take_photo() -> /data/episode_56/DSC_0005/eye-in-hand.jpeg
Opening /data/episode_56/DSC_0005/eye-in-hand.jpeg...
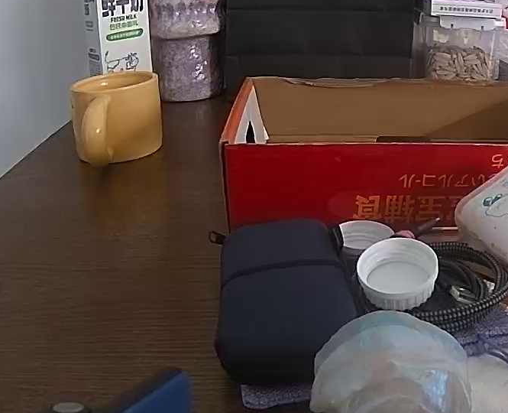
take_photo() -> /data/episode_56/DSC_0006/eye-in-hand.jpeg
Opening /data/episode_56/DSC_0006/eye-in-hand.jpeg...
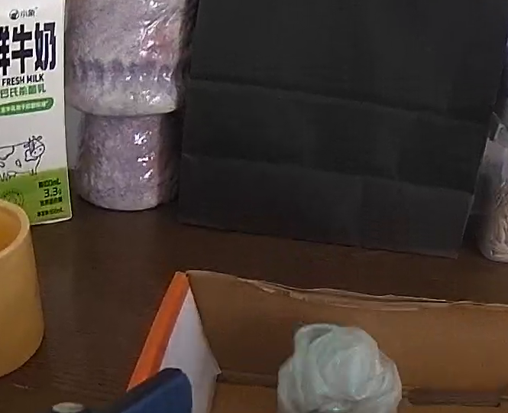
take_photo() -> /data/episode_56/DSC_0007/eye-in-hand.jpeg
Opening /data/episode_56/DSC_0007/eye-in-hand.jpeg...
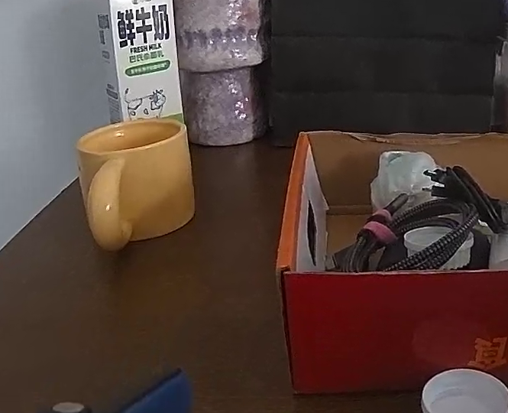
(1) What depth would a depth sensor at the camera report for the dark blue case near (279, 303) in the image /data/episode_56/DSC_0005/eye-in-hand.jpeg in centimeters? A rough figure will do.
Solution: 27 centimeters
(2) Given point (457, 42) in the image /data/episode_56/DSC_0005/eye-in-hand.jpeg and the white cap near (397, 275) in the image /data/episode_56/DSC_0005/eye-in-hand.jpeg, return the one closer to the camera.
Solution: the white cap near (397, 275) in the image /data/episode_56/DSC_0005/eye-in-hand.jpeg
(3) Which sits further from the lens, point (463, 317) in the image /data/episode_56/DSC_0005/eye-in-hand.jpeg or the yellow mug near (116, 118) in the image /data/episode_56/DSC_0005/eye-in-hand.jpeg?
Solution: the yellow mug near (116, 118) in the image /data/episode_56/DSC_0005/eye-in-hand.jpeg
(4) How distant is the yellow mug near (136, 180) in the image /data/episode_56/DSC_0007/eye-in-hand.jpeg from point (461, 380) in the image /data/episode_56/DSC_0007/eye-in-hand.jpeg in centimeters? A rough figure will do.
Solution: 28 centimeters
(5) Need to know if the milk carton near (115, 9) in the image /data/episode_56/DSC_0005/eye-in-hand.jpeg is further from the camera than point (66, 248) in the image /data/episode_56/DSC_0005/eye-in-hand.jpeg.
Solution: yes
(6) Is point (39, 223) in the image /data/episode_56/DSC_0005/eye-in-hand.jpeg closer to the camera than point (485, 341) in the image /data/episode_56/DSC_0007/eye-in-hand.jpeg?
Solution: no
